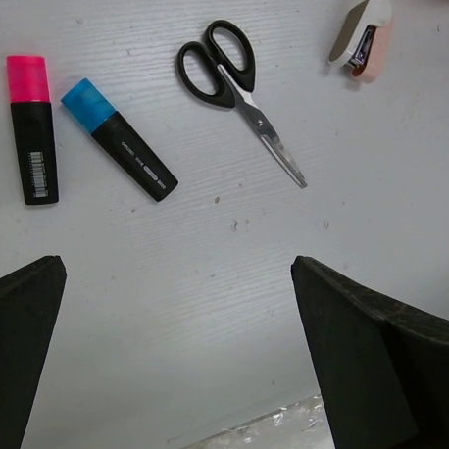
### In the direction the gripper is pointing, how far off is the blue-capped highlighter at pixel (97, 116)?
6.0 in.

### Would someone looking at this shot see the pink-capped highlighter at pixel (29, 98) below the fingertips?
No.

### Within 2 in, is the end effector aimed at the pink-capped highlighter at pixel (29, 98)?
No.

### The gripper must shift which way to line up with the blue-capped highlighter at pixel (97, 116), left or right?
Left.

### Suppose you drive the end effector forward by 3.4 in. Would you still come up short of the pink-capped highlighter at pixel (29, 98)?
Yes.

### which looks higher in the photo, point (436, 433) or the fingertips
The fingertips.

